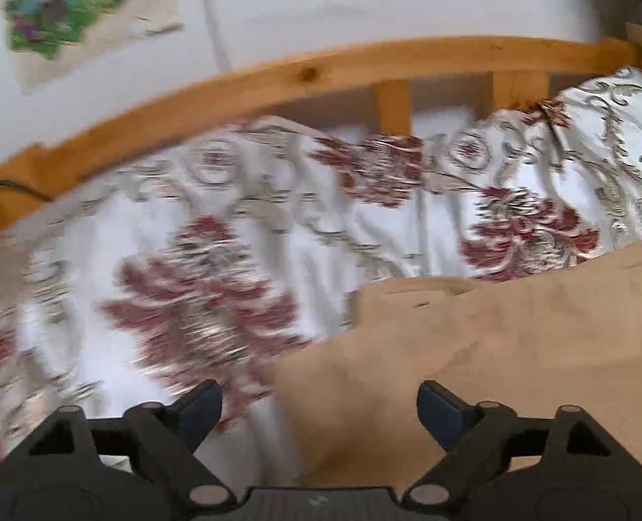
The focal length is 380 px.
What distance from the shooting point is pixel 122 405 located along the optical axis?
0.212 meters

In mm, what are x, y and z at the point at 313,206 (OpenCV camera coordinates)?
(-8, -58, 402)

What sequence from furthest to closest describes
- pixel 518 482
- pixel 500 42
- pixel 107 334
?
pixel 500 42
pixel 107 334
pixel 518 482

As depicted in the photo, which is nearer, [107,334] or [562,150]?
[107,334]

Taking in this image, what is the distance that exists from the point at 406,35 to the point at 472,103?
0.466ft

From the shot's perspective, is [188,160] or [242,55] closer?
[188,160]

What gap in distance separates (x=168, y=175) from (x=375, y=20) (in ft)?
1.184

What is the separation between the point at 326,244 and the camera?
0.371m

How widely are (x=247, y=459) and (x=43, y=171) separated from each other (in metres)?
0.444

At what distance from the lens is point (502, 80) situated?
0.473 meters

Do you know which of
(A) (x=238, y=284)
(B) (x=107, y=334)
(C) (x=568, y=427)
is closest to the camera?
(C) (x=568, y=427)

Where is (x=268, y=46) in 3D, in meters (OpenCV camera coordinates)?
(-0.071, -0.295, 0.456)

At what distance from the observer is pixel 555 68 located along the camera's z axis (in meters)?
0.464

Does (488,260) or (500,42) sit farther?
(500,42)

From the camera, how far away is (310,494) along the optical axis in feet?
0.188

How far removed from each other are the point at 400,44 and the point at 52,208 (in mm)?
454

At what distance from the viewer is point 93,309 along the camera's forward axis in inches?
9.56

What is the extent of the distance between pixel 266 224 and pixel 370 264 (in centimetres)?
10.8

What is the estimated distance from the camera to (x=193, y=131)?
1.421ft

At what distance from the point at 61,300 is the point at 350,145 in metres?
0.389

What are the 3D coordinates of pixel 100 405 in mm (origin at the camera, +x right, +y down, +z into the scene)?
(-147, 92, 206)

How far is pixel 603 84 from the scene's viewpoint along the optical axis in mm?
418

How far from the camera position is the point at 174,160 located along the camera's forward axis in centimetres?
37.3
